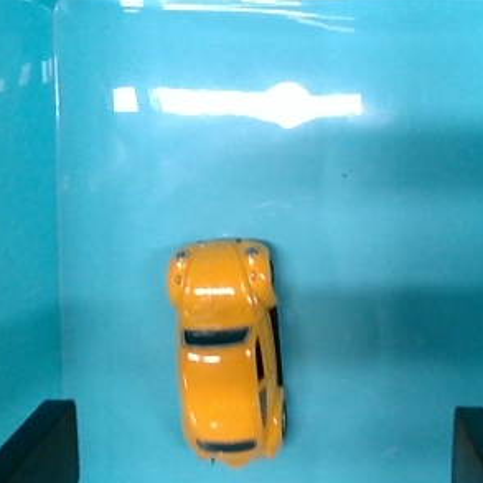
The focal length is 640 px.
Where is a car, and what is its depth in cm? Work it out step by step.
Location: (223, 351)
Edges: (216, 239), (239, 466)
Size in pixels = √((239 − 216)² + (466 − 239)²) = 228 px
Actual size ≈ 10.3 cm
Depth = focal length × actual size / size in pixels = 640 × 10.3 / 228 = 28.9 cm
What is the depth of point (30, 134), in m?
0.287
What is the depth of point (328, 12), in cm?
29.0
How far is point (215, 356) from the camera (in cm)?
27.3
